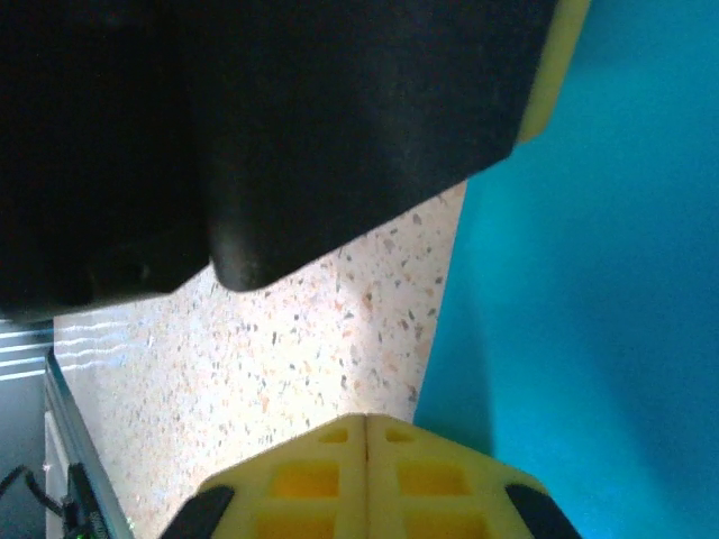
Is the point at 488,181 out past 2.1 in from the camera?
Yes.
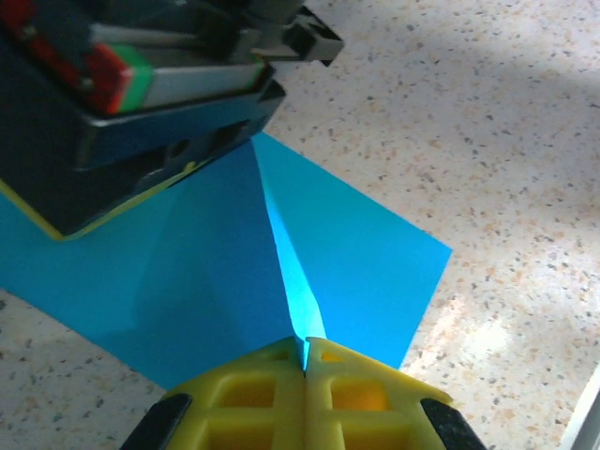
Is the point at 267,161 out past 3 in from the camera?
Yes.
